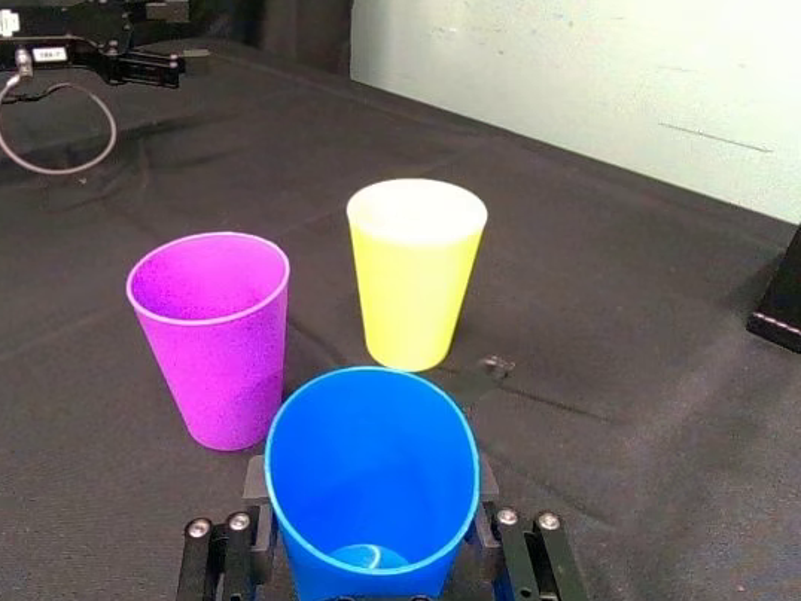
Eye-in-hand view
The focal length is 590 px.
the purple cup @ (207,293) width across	5.3 centimeters
